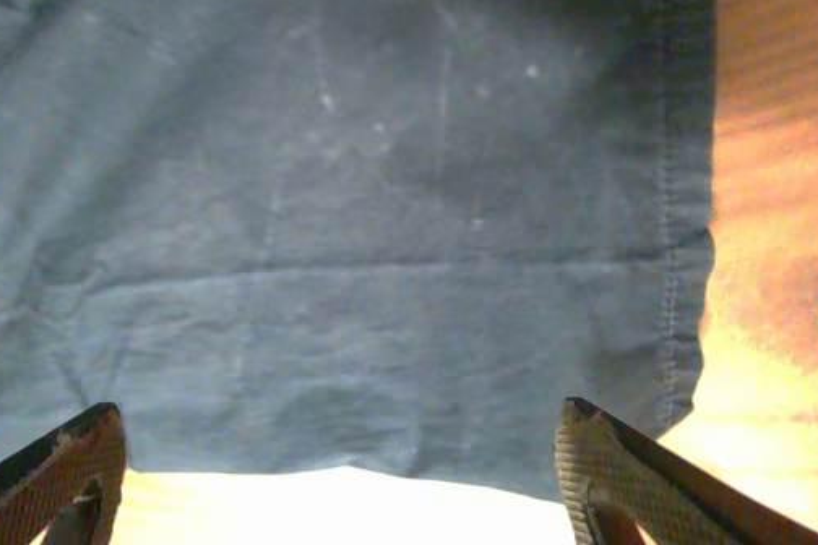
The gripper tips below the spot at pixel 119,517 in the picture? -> no
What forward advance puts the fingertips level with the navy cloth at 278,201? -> approx. 120 mm
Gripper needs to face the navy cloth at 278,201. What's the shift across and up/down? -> left: 23 mm; up: 4 mm
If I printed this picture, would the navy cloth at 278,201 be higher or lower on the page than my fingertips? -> higher
